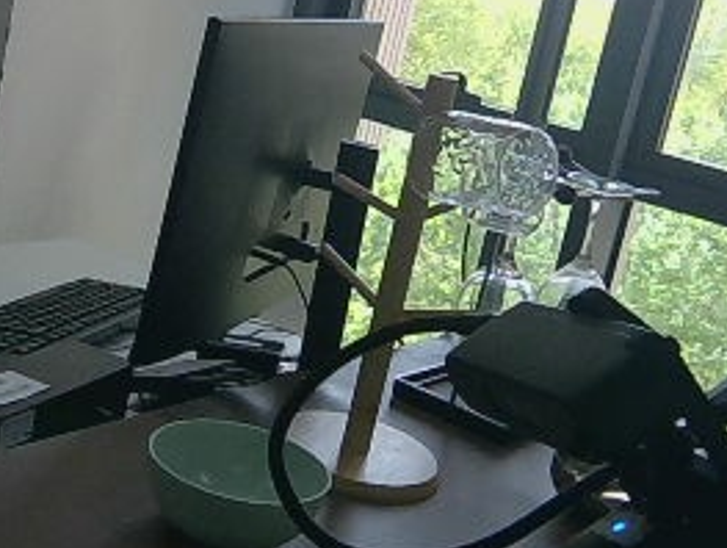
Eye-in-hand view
Prompt: Find which of point (20,123) and point (150,316) lies farther from the camera.
(1) point (150,316)
(2) point (20,123)
Response: 2

Prompt: Which has the larger depth value, point (631,438) or point (498,516)?
(1) point (498,516)
(2) point (631,438)
Response: 1

Prompt: How far away from the viewer does point (186,286) sit?
(1) 217.7 cm
(2) 115.8 cm
(3) 409.3 cm
(4) 769.7 cm
Response: 2

Prompt: Range to point (371,505)?
(1) 70.8 cm
(2) 104.6 cm
Response: 2

Prompt: I'm wondering how far point (631,438) is from point (371,505).
(1) 43.5 cm
(2) 25.9 cm
(3) 73.1 cm
Response: 3

Prompt: Estimate depth: point (465,482).
(1) 113.6 cm
(2) 53.7 cm
Response: 1

Prompt: Estimate how far point (465,482) lies from point (498,516) in the physical scene.
(1) 5.7 cm
(2) 3.4 cm
(3) 2.0 cm
(4) 9.5 cm
Response: 1

Prompt: Distance from point (186,286) to point (20,123)?
(1) 154.6 cm
(2) 332.2 cm
Response: 1

